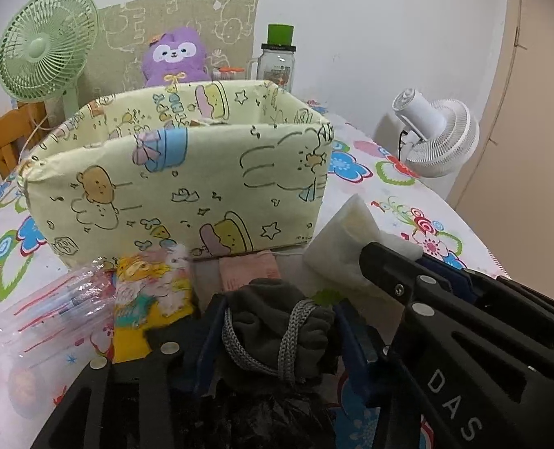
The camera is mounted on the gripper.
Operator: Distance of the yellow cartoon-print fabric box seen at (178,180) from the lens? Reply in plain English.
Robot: The yellow cartoon-print fabric box seen at (178,180) appears at a camera distance of 12.3 cm.
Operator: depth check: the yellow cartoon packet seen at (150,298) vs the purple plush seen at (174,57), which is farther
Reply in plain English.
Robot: Comparing the yellow cartoon packet seen at (150,298) with the purple plush seen at (174,57), the object at greater depth is the purple plush.
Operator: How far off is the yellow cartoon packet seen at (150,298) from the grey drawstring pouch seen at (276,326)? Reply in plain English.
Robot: The straight-line distance between the grey drawstring pouch seen at (276,326) and the yellow cartoon packet seen at (150,298) is 7.3 cm.
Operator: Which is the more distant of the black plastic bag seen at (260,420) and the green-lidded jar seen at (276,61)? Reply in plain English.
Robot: Comparing the green-lidded jar seen at (276,61) and the black plastic bag seen at (260,420), the more distant object is the green-lidded jar.
